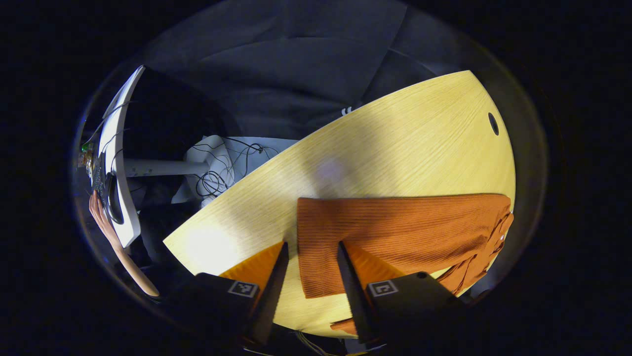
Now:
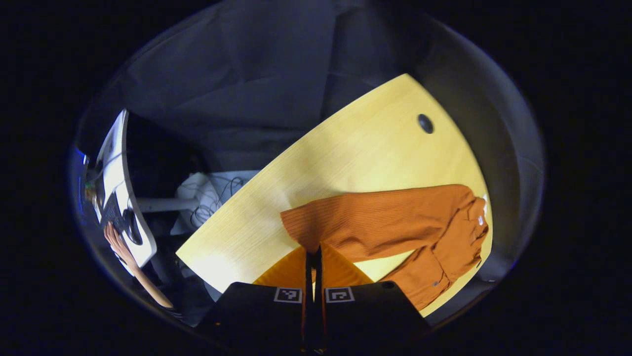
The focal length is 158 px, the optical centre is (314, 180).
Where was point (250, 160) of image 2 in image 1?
[274, 128]
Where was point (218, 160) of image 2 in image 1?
[238, 123]
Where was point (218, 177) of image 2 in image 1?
[235, 140]
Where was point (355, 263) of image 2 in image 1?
hidden
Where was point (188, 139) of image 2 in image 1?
[208, 97]
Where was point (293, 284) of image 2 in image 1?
on the gripper
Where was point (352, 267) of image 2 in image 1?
on the gripper
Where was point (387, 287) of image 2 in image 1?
on the gripper
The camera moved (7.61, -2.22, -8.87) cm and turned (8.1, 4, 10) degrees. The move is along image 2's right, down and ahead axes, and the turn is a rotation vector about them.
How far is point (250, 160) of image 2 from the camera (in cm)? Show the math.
In image 1: (274, 128)
Lens distortion: too large to triangulate
Depth by eye ≈ 92.6 cm
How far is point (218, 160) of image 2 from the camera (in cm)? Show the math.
In image 1: (238, 123)
Lens distortion: too large to triangulate
Depth by eye ≈ 88.1 cm
